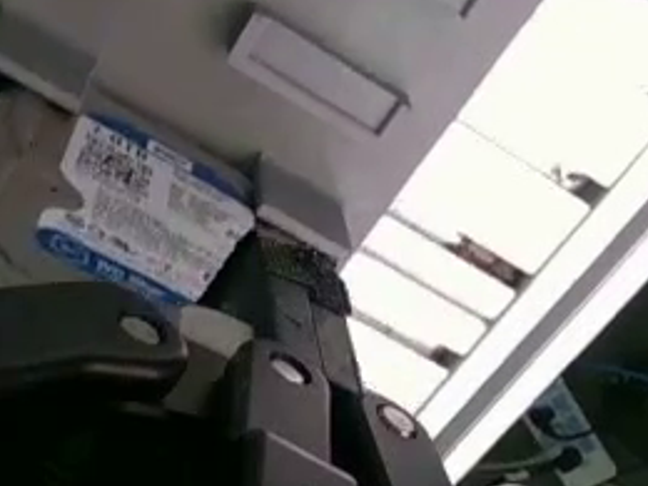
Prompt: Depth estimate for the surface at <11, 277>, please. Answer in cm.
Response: 19.9 centimeters from the camera.

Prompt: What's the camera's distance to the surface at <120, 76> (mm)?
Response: It's about 315 millimeters away.

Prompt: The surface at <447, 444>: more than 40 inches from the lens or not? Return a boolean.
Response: false

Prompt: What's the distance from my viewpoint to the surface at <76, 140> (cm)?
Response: It's about 27.5 centimeters away.

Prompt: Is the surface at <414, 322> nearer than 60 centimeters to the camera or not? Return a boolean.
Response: true

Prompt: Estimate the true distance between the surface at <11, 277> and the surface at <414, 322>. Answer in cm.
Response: My estimate is 20.3 centimeters.

